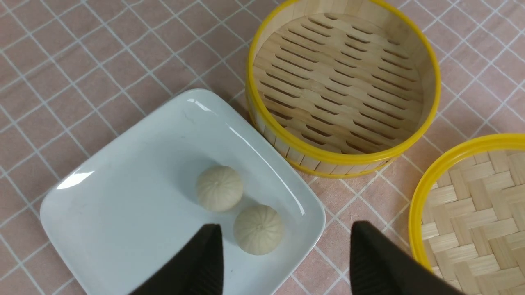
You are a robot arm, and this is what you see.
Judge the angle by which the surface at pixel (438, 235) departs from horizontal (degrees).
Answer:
~6°
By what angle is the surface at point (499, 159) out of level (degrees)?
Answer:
~25°
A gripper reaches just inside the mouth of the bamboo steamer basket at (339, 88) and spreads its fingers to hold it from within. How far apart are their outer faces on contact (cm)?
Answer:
~20.5 cm
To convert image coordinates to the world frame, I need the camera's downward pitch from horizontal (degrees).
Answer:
~69°
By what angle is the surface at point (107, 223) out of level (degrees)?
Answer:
~2°
